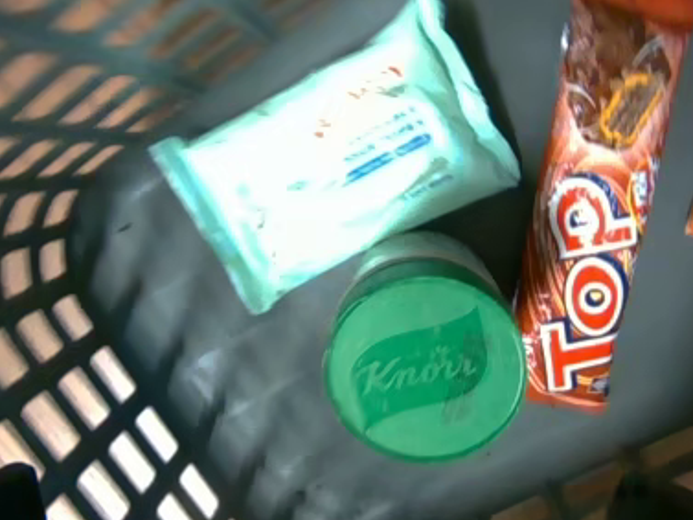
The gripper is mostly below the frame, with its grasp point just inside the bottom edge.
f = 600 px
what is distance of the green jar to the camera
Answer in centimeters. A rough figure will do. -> 19 cm.
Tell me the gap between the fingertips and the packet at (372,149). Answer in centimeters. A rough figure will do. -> 17 cm.
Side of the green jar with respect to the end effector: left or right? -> Right.
